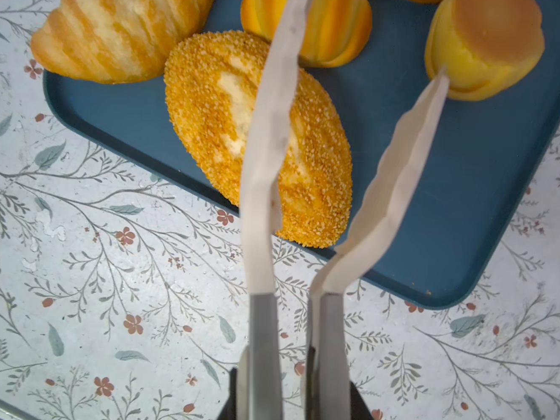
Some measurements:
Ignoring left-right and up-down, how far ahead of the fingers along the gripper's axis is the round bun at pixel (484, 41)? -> 13.5 centimetres.
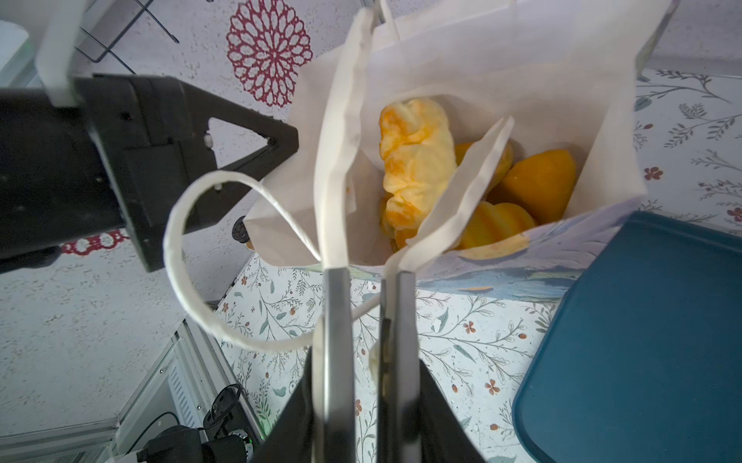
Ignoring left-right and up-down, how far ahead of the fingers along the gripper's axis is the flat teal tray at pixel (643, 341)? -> 11.1 centimetres.
